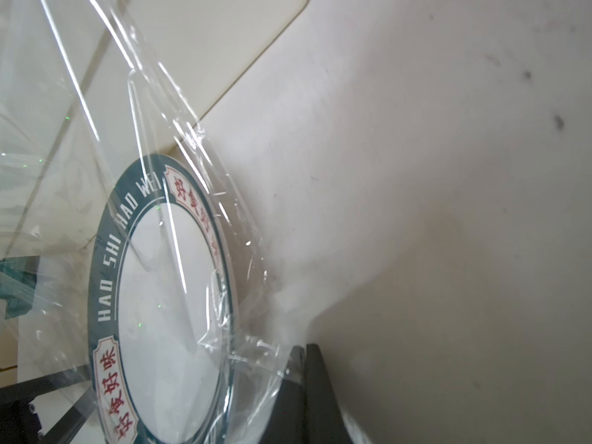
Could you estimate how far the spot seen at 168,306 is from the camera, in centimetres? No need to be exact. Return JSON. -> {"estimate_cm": 15}
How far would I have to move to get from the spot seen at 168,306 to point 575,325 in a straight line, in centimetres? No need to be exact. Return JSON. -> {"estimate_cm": 17}
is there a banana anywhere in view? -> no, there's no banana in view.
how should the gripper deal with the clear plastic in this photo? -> pinch it gently and move slowly, since thin plastic like that can tear or snag on the gripper.
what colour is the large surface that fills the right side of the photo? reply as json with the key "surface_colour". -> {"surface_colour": "white"}
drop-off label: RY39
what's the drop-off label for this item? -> the drop-off label is RY39.
